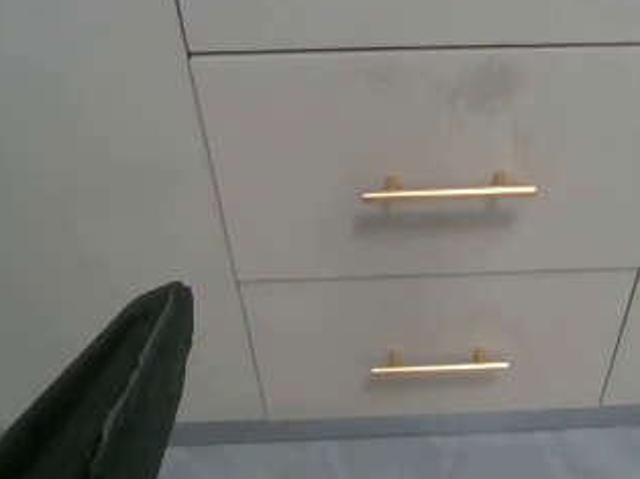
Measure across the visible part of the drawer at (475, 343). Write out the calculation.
True size ~ 40.4 cm
Endpoints: (255, 351), (616, 338)
Apparent size = sqrt((616 - 255)**2 + (351 - 338)**2) = 361 px
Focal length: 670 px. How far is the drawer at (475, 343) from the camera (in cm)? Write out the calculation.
Depth = focal length * true size / apparent size = 670 * 40.4 / 361 = 75.0 cm
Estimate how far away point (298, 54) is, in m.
0.51
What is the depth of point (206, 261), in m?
0.63
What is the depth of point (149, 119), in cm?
52.7
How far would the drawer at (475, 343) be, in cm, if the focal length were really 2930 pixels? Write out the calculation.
Depth = focal length * true size / apparent size = 2930 * 40.4 / 361 = 327.9 cm
